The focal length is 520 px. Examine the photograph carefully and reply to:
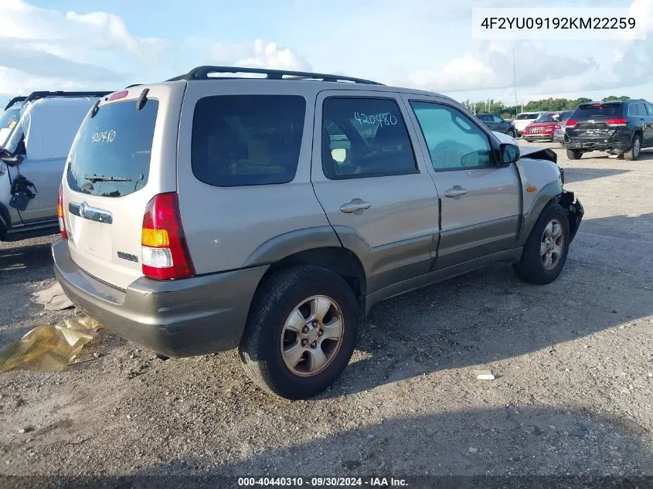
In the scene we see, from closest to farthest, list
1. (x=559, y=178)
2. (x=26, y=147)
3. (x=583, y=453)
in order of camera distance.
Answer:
(x=583, y=453), (x=559, y=178), (x=26, y=147)

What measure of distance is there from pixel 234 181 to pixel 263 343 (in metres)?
0.92

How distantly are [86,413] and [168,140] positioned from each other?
175cm

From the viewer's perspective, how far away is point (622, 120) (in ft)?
49.6

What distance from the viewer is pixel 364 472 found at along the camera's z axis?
256 cm

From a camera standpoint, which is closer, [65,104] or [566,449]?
[566,449]

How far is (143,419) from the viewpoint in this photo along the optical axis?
3.06m

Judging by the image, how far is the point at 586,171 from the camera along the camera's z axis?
13641 millimetres

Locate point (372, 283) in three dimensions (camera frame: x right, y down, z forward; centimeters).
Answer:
(31, 26, 354)

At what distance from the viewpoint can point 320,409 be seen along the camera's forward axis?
10.3 feet

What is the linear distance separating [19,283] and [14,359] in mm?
2155

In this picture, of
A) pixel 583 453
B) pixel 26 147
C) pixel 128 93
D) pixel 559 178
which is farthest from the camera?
pixel 26 147

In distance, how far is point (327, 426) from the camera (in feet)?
9.65

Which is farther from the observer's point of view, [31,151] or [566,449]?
[31,151]

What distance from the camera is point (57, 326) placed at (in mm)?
4125

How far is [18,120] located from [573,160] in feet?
51.9

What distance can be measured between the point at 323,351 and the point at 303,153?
4.06ft

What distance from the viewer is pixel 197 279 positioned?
2660 mm

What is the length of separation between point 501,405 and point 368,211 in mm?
1431

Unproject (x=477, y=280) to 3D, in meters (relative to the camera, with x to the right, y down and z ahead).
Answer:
(1.53, 0.37, 5.23)

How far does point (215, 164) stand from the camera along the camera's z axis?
2.77 m

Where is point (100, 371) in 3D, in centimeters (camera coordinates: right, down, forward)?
(-160, 89, 366)

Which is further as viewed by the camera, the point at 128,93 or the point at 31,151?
the point at 31,151
